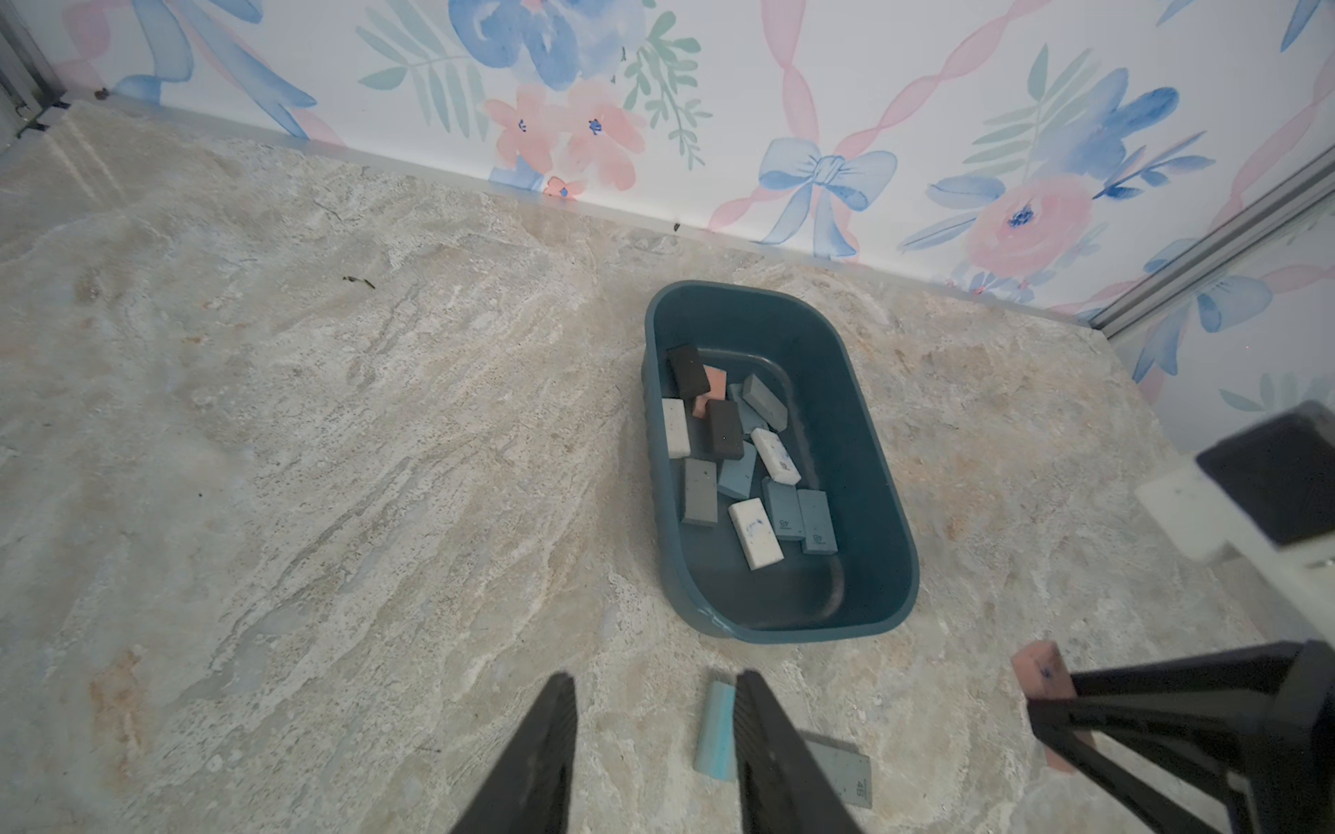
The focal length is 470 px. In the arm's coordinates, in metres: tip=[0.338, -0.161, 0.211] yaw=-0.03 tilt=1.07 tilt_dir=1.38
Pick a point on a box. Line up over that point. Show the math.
Box: pixel (793, 585)
Where the gripper would land: (558, 727)
Offset right in the picture ≈ 0.153 m
Offset up in the picture ≈ 0.081 m
Picture right, in the arm's axes = (cos(yaw), sin(yaw)) = (cos(-0.03), sin(-0.03)) = (1.000, -0.030)
Picture up, in the arm's axes = (-sin(yaw), cos(yaw)) = (0.030, 1.000)
Move = offset right · picture right + offset up · picture up = 0.153 · (1.000, -0.030) + 0.081 · (0.030, 1.000) = (0.155, 0.076) m
Target = tip + move = (0.338, -0.161) + (0.155, 0.076) = (0.493, -0.085) m
Distance to move = √(0.155² + 0.076²) = 0.173 m
Already lined up (within 0.02 m)? 0.173 ≥ 0.02, so no
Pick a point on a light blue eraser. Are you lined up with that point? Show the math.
Light blue eraser: pixel (717, 728)
Where the gripper would land: (558, 727)
Offset right in the picture ≈ 0.088 m
Offset up in the picture ≈ 0.000 m
Picture right, in the arm's axes = (cos(yaw), sin(yaw)) = (cos(-0.03), sin(-0.03)) = (1.000, -0.030)
Picture up, in the arm's axes = (-sin(yaw), cos(yaw)) = (0.030, 1.000)
Move = offset right · picture right + offset up · picture up = 0.088 · (1.000, -0.030) + 0.000 · (0.030, 1.000) = (0.088, -0.003) m
Target = tip + move = (0.338, -0.161) + (0.088, -0.003) = (0.426, -0.164) m
Distance to move = √(0.088² + (-0.003)²) = 0.088 m
Lined up (within 0.02 m)? 0.088 ≥ 0.02, so no
